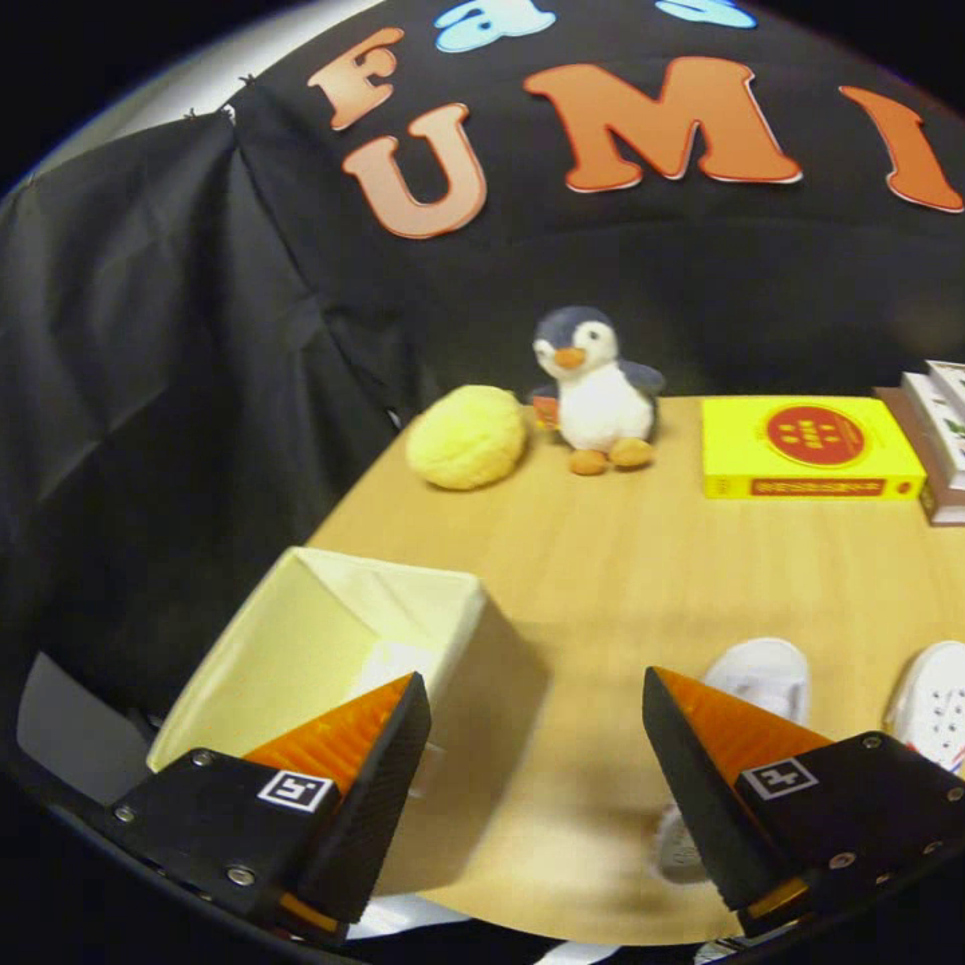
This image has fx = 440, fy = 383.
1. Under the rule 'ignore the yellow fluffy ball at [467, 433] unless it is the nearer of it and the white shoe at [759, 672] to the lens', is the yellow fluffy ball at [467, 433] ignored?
yes
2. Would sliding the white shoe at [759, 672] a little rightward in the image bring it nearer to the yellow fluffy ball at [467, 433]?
no
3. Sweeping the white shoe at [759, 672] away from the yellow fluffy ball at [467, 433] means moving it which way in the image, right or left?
right
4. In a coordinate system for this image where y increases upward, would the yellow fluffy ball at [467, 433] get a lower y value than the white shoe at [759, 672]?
no
